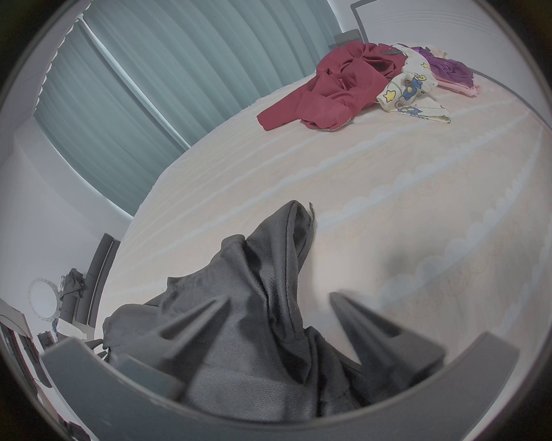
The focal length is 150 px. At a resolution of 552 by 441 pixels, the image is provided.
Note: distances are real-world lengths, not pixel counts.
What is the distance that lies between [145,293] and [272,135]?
429mm

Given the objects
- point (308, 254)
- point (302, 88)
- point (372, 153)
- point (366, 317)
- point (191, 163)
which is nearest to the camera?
point (366, 317)

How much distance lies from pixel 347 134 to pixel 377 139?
47 millimetres

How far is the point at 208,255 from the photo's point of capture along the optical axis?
0.601 ft

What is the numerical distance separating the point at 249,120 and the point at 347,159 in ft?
1.753

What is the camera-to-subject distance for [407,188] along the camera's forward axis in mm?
107

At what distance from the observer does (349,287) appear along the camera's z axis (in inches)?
3.71

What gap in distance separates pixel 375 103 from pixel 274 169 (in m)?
0.243

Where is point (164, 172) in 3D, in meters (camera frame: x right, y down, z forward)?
(-0.979, -0.429, 1.087)

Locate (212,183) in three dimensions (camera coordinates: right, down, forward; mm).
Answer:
(-140, -84, 313)

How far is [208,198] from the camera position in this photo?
10.96 inches

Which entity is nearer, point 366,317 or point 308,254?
point 366,317

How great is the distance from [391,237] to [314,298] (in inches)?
2.96

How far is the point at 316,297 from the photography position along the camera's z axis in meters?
0.101

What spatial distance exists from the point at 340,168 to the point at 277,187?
8.2 centimetres

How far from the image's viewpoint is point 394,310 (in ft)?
0.235

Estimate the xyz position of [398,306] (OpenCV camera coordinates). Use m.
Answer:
(0.080, 0.056, 0.071)

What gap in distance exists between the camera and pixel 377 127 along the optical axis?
167 millimetres

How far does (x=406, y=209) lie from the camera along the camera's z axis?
99 mm

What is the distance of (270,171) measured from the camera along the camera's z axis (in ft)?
0.725

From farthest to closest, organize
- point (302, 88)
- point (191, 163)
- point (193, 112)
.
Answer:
point (193, 112) > point (191, 163) > point (302, 88)

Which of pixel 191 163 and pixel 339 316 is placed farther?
pixel 191 163

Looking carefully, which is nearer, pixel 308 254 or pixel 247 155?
pixel 308 254
